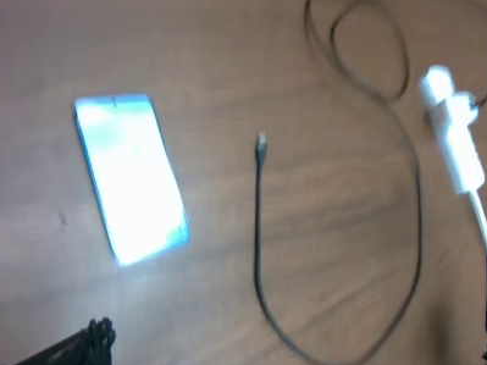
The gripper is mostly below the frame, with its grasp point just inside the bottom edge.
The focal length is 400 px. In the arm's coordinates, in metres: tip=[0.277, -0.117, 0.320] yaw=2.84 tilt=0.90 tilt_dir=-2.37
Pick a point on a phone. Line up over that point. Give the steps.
Phone: at (136, 184)
Spot straight below the gripper: (119, 334)
Offset right in the image ≈ -0.005 m, after correcting for the viewing angle (in raw pixels, the point is right of the landing spot)
Offset up in the image ≈ 0.145 m
Image right, in the arm's axes = (cos(yaw), sin(yaw)) = (cos(2.84), sin(2.84)) = (-0.955, 0.297)
Image up, in the arm's axes = (-sin(yaw), cos(yaw)) = (-0.297, -0.955)
Move = offset right × image right + offset up × image up = -0.005 × (-0.955, 0.297) + 0.145 × (-0.297, -0.955) = (-0.038, -0.140) m
Goal = tip + move = (0.277, -0.117) + (-0.038, -0.140) = (0.239, -0.257) m
Length of the move = √((-0.038)² + (-0.140)²) = 0.145 m
Lined up before moving (within 0.02 m)? 0.145 ≥ 0.02, so no
